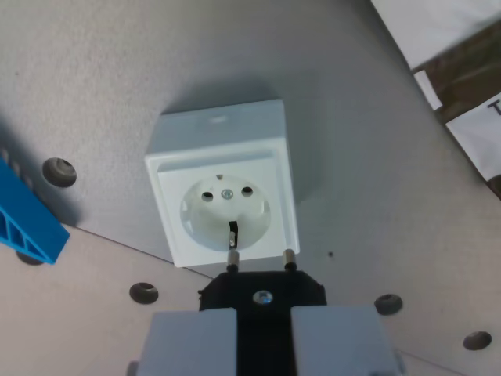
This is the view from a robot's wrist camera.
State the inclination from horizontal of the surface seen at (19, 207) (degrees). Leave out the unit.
90
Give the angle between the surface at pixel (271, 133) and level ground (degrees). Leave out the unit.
86
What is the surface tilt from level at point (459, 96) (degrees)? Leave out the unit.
7
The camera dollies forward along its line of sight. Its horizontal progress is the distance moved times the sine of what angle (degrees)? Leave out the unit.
30
